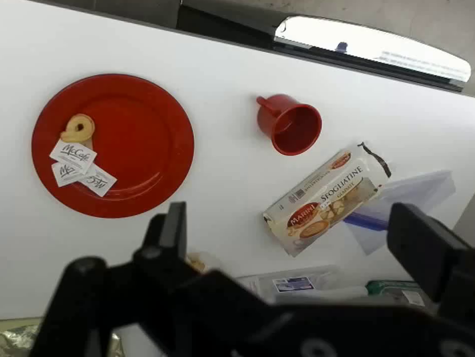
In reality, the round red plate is 25.9 centimeters wide.
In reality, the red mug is 10.9 centimeters wide.
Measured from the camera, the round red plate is 61.2 centimeters away.
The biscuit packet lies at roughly 75.0 centimeters from the camera.
